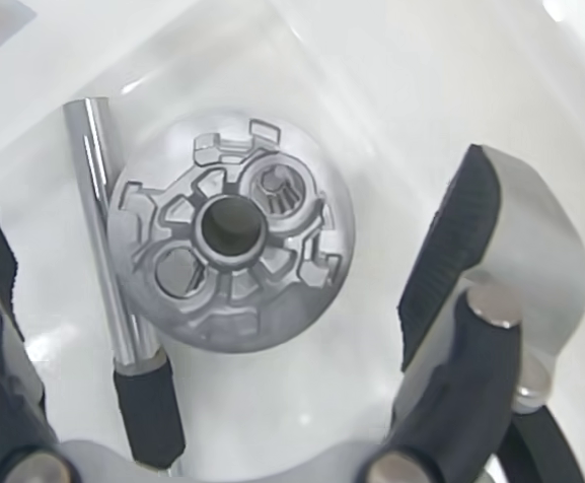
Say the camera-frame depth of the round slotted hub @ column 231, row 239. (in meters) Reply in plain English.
In this image, the depth of the round slotted hub @ column 231, row 239 is roughly 0.106 meters.
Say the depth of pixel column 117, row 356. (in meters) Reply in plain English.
In this image, the depth of pixel column 117, row 356 is roughly 0.172 meters.
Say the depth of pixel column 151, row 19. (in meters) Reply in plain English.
In this image, the depth of pixel column 151, row 19 is roughly 0.156 meters.
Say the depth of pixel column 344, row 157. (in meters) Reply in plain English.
In this image, the depth of pixel column 344, row 157 is roughly 0.173 meters.
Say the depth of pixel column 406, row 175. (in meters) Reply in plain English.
In this image, the depth of pixel column 406, row 175 is roughly 0.175 meters.
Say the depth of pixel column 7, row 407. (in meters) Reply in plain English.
In this image, the depth of pixel column 7, row 407 is roughly 0.071 meters.
